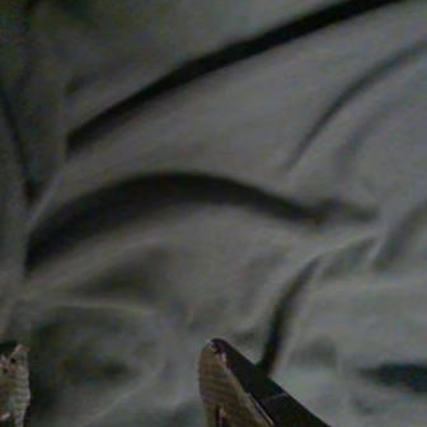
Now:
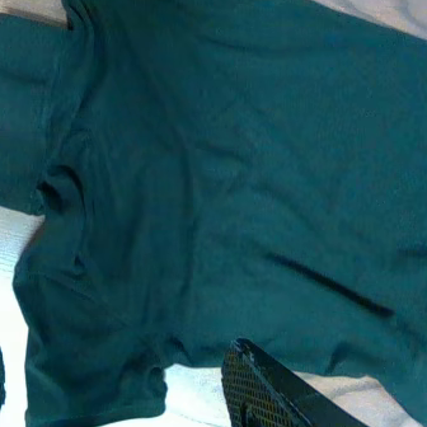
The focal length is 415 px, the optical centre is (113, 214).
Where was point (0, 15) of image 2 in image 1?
out of view
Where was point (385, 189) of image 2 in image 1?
out of view
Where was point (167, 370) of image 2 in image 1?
out of view
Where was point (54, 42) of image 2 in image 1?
out of view
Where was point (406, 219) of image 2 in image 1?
out of view
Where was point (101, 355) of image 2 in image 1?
out of view
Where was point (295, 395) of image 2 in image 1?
on the gripper
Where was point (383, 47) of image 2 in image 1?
out of view
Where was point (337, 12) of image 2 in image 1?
out of view
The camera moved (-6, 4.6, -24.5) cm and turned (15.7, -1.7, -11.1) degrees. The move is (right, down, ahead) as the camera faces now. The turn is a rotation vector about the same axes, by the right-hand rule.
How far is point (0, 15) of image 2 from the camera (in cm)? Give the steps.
In image 1: out of view, so can't triangulate
Depth ≈ 40.3 cm
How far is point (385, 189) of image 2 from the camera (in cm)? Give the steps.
In image 1: out of view, so can't triangulate
Depth ≈ 46.1 cm
